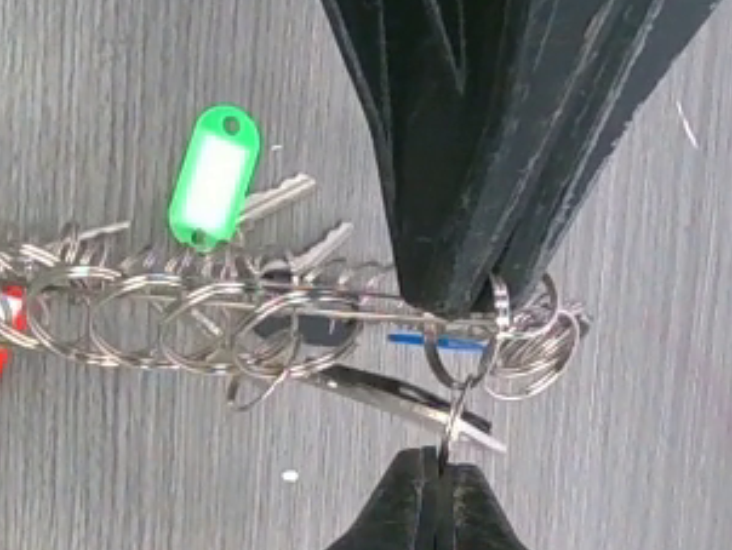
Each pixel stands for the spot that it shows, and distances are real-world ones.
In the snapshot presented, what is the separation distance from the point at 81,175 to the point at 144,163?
0.02 metres

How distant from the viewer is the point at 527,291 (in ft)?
0.48

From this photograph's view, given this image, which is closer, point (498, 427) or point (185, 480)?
point (185, 480)

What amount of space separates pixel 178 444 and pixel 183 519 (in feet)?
0.08

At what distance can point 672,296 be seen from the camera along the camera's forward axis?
42.7 centimetres

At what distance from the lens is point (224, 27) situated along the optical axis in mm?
317

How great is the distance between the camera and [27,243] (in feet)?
0.93

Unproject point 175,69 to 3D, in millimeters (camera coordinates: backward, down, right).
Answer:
(-310, -64, -59)

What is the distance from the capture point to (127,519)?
1.007 ft

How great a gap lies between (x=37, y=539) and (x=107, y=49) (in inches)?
5.90

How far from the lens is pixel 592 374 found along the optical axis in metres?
0.40

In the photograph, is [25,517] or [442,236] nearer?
[442,236]

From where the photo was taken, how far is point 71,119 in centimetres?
29.4

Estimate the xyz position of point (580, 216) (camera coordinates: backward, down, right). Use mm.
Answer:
(-397, -24, 90)

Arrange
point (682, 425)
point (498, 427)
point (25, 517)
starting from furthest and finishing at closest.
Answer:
point (682, 425) → point (498, 427) → point (25, 517)

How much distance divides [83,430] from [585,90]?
223 millimetres

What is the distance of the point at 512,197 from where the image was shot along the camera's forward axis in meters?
0.13

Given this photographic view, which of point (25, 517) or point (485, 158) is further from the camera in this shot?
point (25, 517)

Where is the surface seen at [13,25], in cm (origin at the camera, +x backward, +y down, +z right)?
(-28.6, -7.0, -9.9)

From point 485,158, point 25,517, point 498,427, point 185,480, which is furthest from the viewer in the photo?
point 498,427

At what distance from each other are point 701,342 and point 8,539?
31.0 centimetres

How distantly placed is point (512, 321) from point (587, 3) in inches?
2.28

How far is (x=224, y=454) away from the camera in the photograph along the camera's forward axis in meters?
0.32
